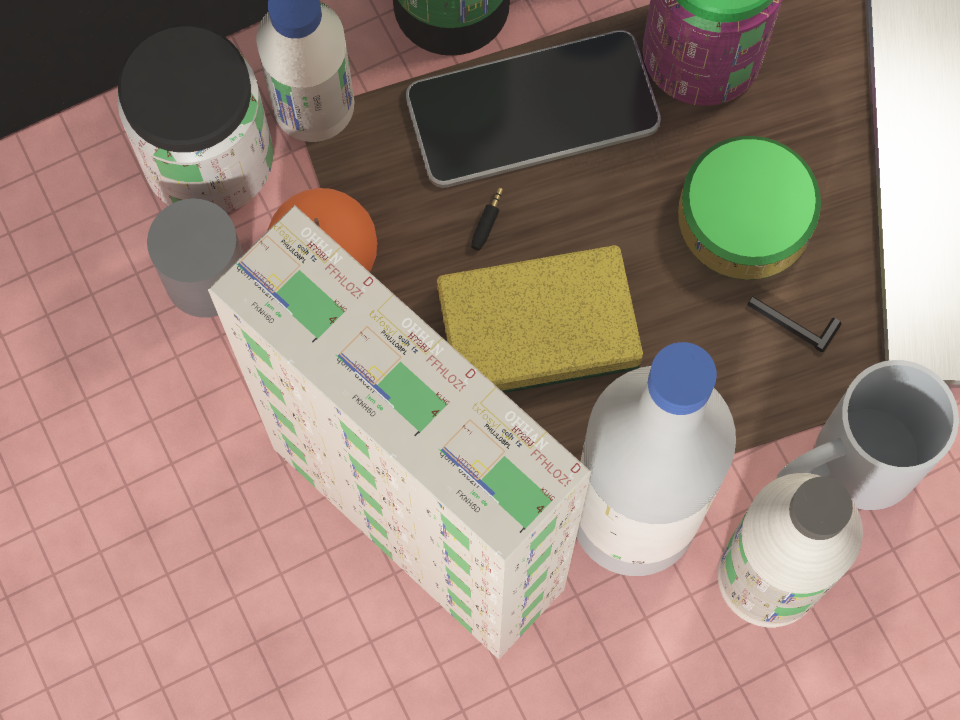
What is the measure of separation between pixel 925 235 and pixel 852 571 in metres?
0.215

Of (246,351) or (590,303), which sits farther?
(590,303)

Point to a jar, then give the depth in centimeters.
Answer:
(195, 117), 114.1 centimeters

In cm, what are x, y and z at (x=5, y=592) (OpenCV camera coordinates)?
(-28.2, 13.8, 117.7)

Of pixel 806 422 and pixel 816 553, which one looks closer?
pixel 816 553

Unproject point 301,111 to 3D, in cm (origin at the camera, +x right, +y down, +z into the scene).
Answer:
(-10.9, -15.2, 121.3)

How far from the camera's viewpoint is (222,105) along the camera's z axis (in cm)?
114.3

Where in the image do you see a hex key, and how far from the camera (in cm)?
(797, 328), 121.6 cm

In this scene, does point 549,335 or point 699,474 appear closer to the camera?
point 699,474

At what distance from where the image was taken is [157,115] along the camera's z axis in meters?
1.141

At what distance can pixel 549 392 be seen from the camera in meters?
1.211

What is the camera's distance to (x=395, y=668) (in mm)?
1164

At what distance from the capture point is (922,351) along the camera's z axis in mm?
1206

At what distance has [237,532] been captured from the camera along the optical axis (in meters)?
1.188

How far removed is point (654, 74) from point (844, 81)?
124mm

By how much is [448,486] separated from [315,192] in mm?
356

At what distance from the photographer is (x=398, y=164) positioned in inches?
49.38

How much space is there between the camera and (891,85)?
1.256 metres

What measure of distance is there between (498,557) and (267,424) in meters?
0.291
